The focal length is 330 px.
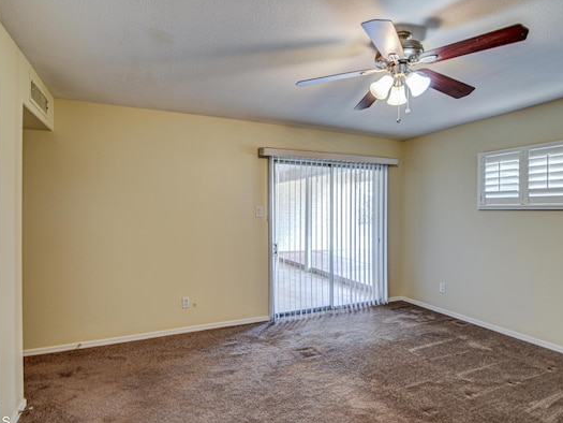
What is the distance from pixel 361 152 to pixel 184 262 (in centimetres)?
278

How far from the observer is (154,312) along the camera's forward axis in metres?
3.48

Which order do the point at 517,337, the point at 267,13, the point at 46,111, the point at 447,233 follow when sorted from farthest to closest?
the point at 447,233 → the point at 517,337 → the point at 46,111 → the point at 267,13

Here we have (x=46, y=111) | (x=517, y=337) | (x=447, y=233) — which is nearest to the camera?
(x=46, y=111)

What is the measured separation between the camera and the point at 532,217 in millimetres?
3392

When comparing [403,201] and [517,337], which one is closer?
[517,337]

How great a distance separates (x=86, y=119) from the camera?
3.22 metres

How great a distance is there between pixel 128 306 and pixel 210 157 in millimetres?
1814

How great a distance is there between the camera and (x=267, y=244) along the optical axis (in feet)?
13.2

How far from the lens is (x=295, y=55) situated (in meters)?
2.26

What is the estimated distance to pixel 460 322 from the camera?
396 cm

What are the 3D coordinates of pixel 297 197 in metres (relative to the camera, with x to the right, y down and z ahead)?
(0.20, -0.18, 4.15)

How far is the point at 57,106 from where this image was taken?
3.11m

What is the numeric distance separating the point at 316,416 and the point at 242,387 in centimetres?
63

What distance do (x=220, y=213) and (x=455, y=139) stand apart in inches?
120

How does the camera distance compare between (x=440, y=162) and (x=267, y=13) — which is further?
(x=440, y=162)

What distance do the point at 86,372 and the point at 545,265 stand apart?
14.3 feet

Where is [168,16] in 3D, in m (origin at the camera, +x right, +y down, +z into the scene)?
(-0.62, -1.07, 1.82)

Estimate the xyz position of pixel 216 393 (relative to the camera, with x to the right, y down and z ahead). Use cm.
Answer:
(-48, 134, 242)

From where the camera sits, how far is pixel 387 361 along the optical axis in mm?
2957

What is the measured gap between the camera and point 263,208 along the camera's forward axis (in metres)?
4.01

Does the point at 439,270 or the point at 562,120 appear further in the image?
the point at 439,270

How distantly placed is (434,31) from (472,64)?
2.12ft
